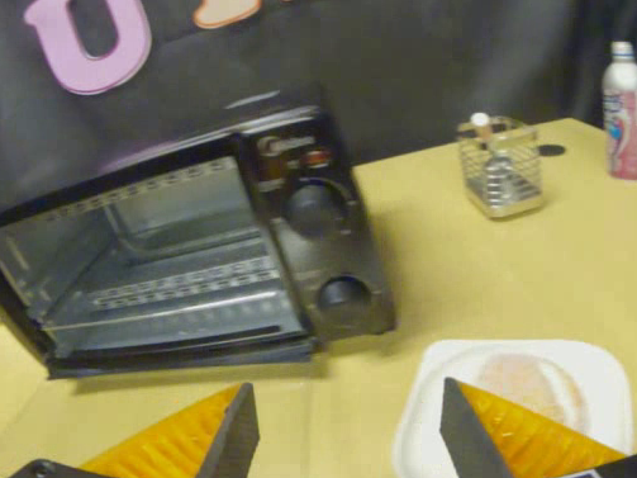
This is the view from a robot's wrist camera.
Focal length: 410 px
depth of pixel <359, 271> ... 10.7 inches
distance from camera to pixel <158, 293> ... 14.9 inches
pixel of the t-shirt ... t-shirt not visible
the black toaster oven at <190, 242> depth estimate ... 19.1 inches
